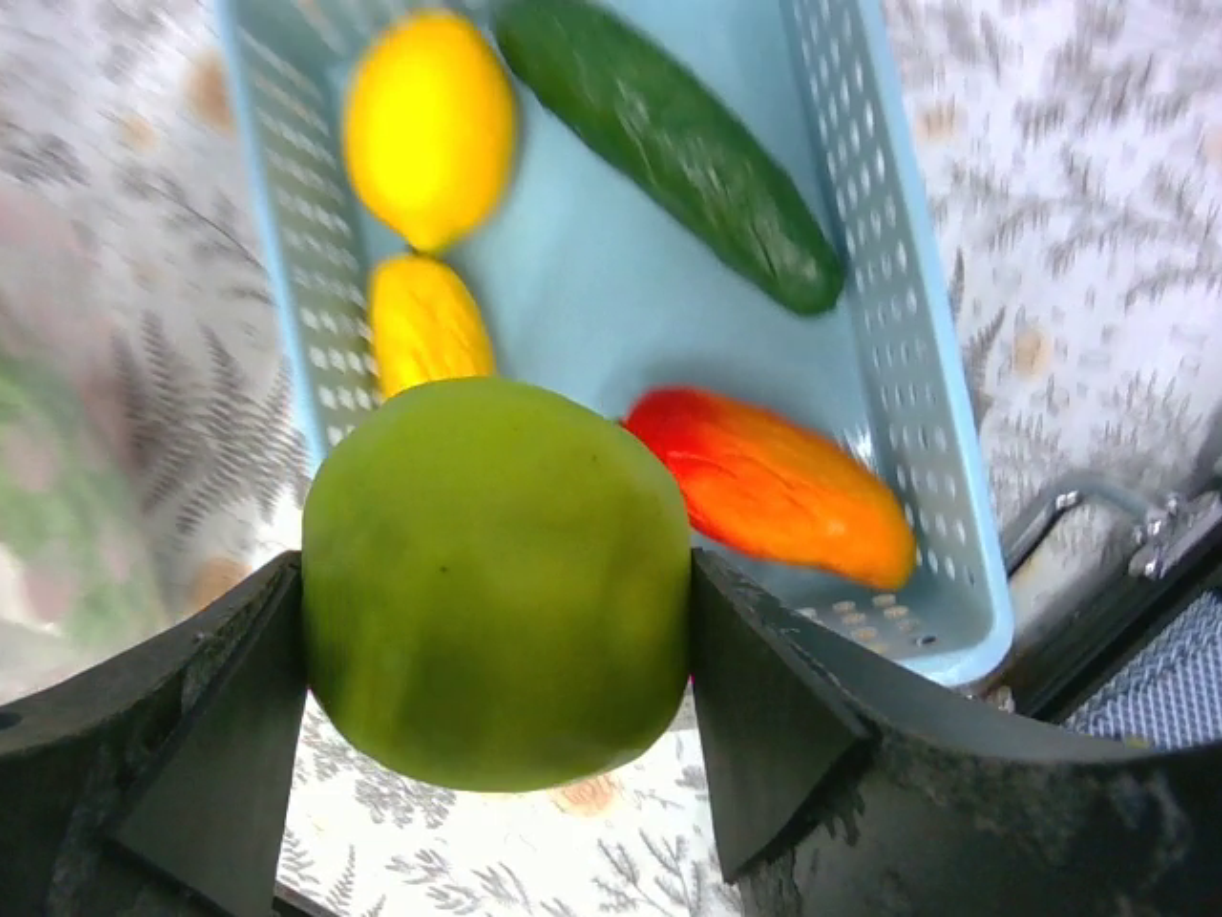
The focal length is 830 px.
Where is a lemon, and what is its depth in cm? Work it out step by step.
Pixel: (432, 109)
Endpoints: (352, 181), (506, 79)
Apparent span = √((506 − 352)² + (181 − 79)²) = 185 px
Real span ≈ 7.0 cm
Depth = focal length × real span / apparent span = 830 × 7.0 / 185 = 31.4 cm
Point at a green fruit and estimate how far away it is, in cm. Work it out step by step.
Pixel: (493, 507)
Endpoints: (496, 379), (496, 789)
Apparent span = 789 − 379 = 410 px
Real span ≈ 6.1 cm
Depth = focal length × real span / apparent span = 830 × 6.1 / 410 = 12.3 cm
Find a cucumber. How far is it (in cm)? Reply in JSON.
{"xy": [623, 94], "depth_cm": 30.0}
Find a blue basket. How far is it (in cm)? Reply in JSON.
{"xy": [617, 310], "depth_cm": 34.8}
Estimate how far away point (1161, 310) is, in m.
0.307
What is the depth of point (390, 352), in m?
0.317
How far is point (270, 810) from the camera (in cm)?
11.4
